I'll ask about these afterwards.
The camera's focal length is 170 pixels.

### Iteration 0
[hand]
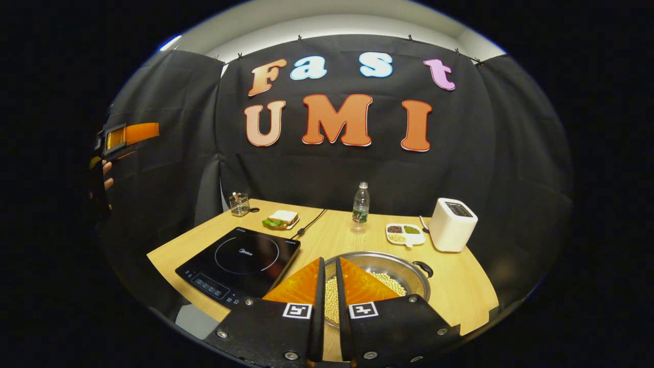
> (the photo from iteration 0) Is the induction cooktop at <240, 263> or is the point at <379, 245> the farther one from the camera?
the point at <379, 245>

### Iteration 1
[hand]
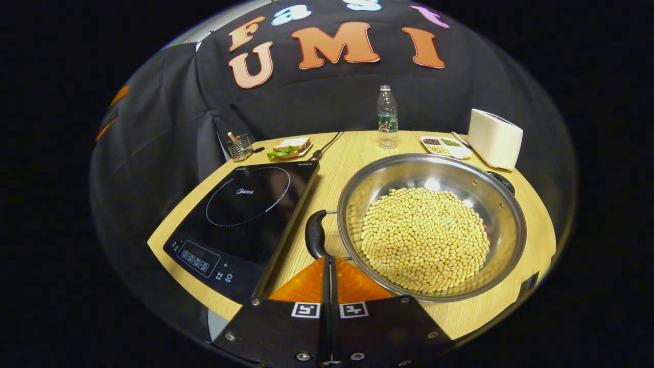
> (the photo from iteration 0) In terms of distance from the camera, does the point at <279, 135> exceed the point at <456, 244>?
yes
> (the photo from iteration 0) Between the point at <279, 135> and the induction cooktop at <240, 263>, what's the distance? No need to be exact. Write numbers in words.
seventy-six centimetres

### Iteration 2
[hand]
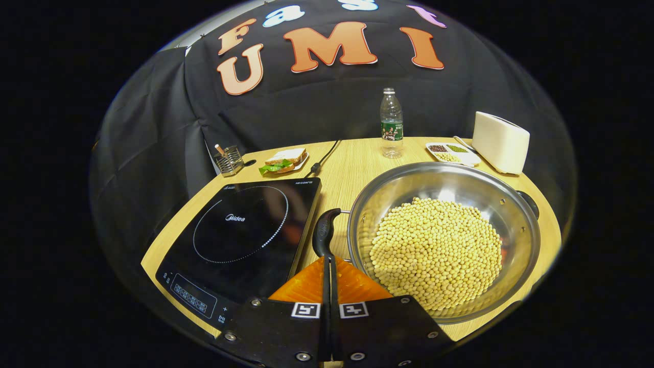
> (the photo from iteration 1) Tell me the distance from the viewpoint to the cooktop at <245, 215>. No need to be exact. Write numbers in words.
twenty-five centimetres

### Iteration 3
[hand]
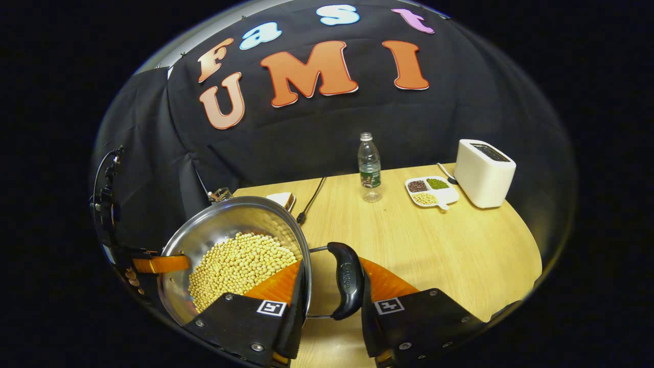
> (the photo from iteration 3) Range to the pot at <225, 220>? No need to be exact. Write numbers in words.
twenty-two centimetres

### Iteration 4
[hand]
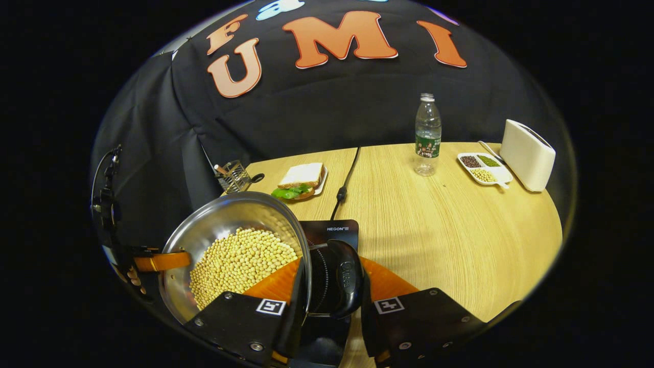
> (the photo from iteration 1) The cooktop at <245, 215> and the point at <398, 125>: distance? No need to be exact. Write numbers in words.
seventy-three centimetres
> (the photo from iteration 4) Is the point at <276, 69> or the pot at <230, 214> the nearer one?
the pot at <230, 214>
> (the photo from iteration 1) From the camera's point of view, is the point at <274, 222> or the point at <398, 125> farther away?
the point at <398, 125>
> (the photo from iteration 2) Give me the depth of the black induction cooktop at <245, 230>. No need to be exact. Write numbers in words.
twenty-two centimetres
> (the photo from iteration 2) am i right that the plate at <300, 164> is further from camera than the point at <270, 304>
yes
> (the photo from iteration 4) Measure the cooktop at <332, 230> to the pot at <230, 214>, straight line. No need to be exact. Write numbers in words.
sixteen centimetres
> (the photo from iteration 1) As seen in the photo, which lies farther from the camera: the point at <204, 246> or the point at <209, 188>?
the point at <209, 188>
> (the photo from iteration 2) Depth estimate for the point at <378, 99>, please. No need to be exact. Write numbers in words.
fifty-six centimetres
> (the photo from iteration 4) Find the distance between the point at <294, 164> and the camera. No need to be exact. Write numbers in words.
fifty-six centimetres
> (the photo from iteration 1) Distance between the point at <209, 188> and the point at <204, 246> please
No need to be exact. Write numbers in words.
thirty-four centimetres
